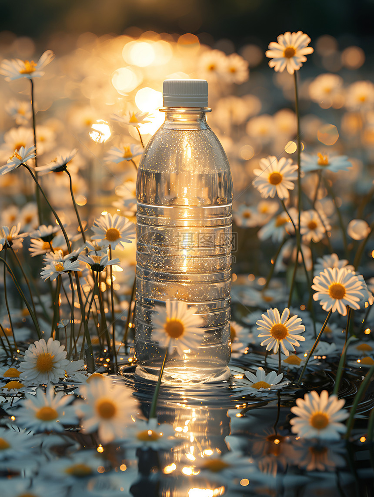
Next: the white daisy at column 45, row 411 or the bottle neck, which is closer to the camera?
A: the white daisy
B: the bottle neck
A
i need the depth for the spot at column 272, row 425
A: 89.2 centimeters
B: 160.5 centimeters
C: 49.6 centimeters
C
What depth does the camera see the clear plastic water bottle at?
A: 37.1 centimeters
B: 59.8 centimeters
B
Estimate the distance from the camera to the white bottle cap.
A: 52.8 centimeters
B: 30.3 centimeters
C: 17.4 centimeters
D: 92.1 centimeters
A
Find the depth of the green stem at column 35, row 160.
A: 58.6 centimeters
B: 96.9 centimeters
A
What is the distance between the green stem at column 35, row 160 and the white daisy at column 45, row 411, measured point to point?
A: 12.8 centimeters
B: 20.0 centimeters
C: 48.4 centimeters
D: 31.1 centimeters
B
